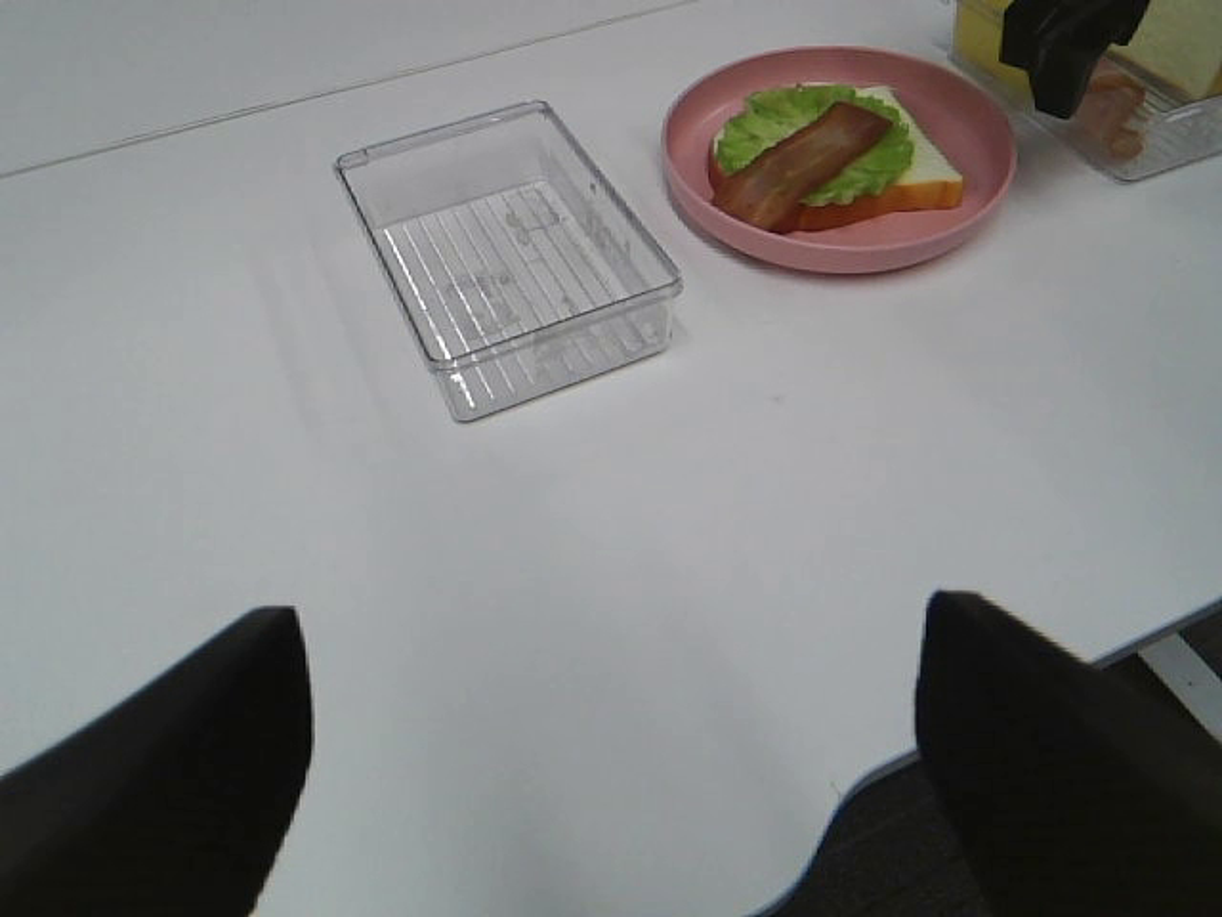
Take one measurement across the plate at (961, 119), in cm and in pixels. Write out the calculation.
Real size: about 20.2 cm
Edge pixels: (665, 159), (1014, 159)
Apparent size = 1014 - 665 = 349 px
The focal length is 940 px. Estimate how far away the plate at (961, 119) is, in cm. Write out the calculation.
Distance = focal length * real size / apparent size = 940 * 20.2 / 349 = 54.4 cm
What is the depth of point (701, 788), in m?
0.347
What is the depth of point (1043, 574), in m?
0.400
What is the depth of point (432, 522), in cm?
43.0
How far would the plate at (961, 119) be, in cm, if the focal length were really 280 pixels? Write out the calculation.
Distance = focal length * real size / apparent size = 280 * 20.2 / 349 = 16.2 cm
